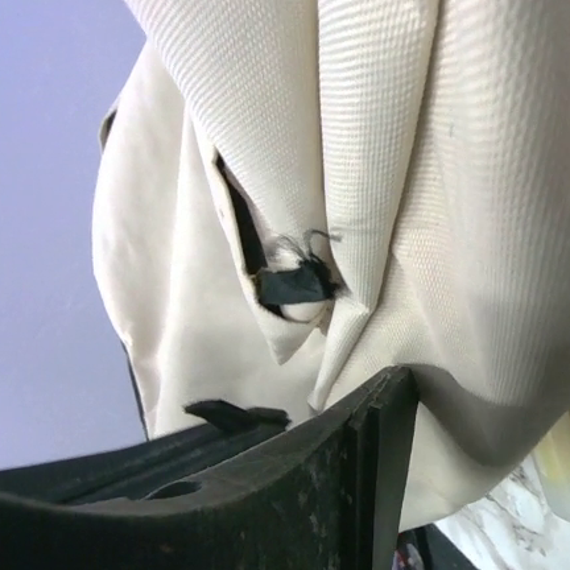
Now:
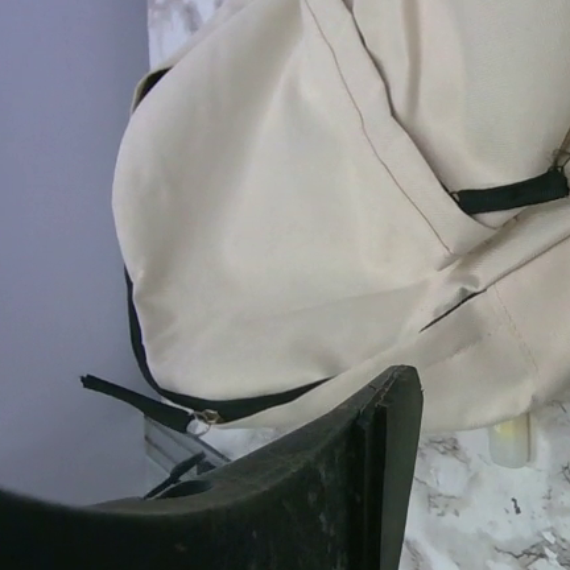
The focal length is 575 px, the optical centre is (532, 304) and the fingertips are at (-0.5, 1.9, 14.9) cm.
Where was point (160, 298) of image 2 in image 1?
[151, 363]
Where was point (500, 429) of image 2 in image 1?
[546, 472]
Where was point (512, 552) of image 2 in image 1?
out of view
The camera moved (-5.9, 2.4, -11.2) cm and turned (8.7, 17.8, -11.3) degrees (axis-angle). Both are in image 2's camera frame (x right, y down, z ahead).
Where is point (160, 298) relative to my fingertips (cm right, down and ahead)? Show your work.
In image 1: (151, 363)
Lens distortion: small
Corrected for the turn = (151, 363) rotated by (-8.7, -17.8, 11.3) degrees = (-217, 362)
Parallax in x = -217 - 160 = -377 px
Pixels from centre = -217 - 532 = -749 px
Depth = (focal length * move right - pixels from centre * move ahead) / parallax = (575 * (-5.9) - (-749) * (-11.2)) / (-377) = (-3392.5 - 8388.8) / (-377) = -11781.3 / (-377) = 31.3 cm
Right of the camera: about -20.5 cm
Down from the camera: about -0.3 cm
Offset = (right, down, depth) - fingertips = (-20.5, -0.3, 31.3) - (-0.5, 1.9, 14.9) = (-20.0, -2.2, 16.4) cm
Would closing now pinch that exact spot? no
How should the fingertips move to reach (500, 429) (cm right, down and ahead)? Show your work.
In image 1: (546, 472)
Lens distortion: small
Corrected for the turn = (546, 472) rotated by (-8.7, -17.8, 11.3) degrees = (311, 565)
Parallax in x = 311 - 500 = -189 px
Pixels from centre = 311 - 532 = -221 px
Depth = (focal length * move right - pixels from centre * move ahead) / parallax = (575 * (-5.9) - (-221) * (-11.2)) / (-189) = (-3392.5 - 2475.2) / (-189) = -5867.7 / (-189) = 31.0 cm
Right of the camera = (x - centre x) * depth / focal length = (500 - 532) * 31.0 / 575 = -1.7 cm
Down from the camera = (y - centre y) * depth / focal length = (429 - 304) * 31.0 / 575 = 6.7 cm
Offset = (right, down, depth) - fingertips = (-1.7, 6.7, 31.0) - (-0.5, 1.9, 14.9) = (-1.2, 4.8, 16.1) cm
Would closing now pinch that exact spot? no
